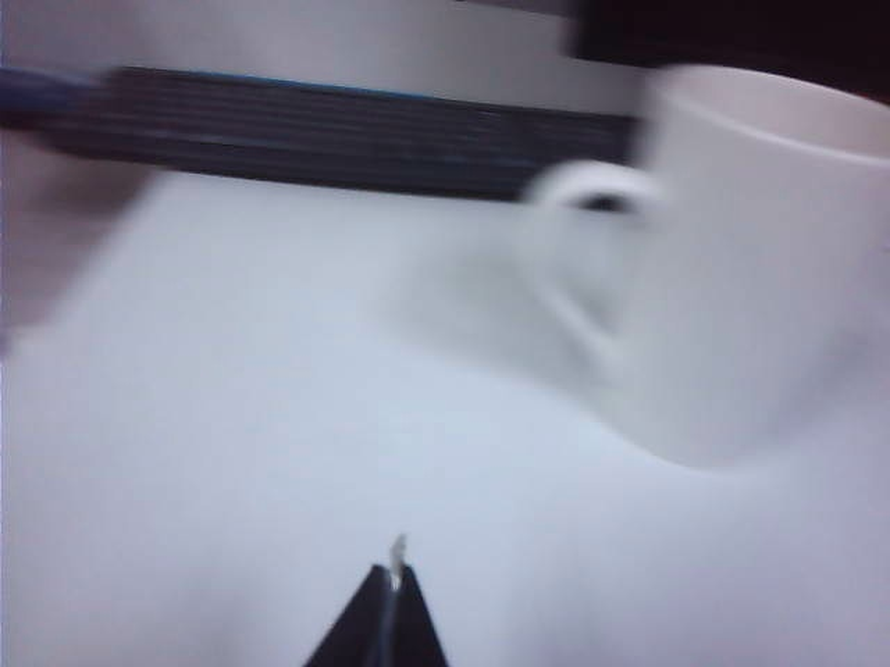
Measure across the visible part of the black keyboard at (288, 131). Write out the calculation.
Actual size ≈ 29.7 cm
Opposite edges: (68, 108), (563, 160)
Apparent size = √((563 − 68)² + (160 − 108)²) = 498 px
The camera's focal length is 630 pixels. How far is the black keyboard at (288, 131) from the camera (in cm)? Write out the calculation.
Depth = focal length × actual size / apparent size = 630 × 29.7 / 498 = 37.6 cm
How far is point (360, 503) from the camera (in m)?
0.203
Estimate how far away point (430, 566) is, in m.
0.188
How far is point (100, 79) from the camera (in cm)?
41.4
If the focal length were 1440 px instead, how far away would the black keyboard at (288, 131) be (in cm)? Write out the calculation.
Depth = focal length × actual size / apparent size = 1440 × 29.7 / 498 = 85.9 cm
